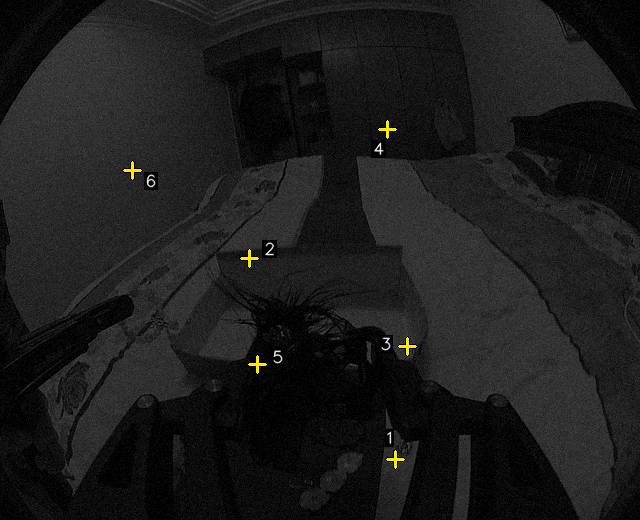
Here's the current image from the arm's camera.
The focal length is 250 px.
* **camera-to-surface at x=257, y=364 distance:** 9.4 centimeters.
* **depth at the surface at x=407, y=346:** 26.5 centimeters.
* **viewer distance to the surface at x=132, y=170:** 138.2 centimeters.
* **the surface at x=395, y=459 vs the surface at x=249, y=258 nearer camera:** The surface at x=395, y=459.
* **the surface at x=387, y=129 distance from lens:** 216.3 centimeters.
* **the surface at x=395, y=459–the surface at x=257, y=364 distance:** 15.8 centimeters.
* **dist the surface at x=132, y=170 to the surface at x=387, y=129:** 241.7 centimeters.
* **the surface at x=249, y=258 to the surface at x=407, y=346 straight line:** 24.5 centimeters.
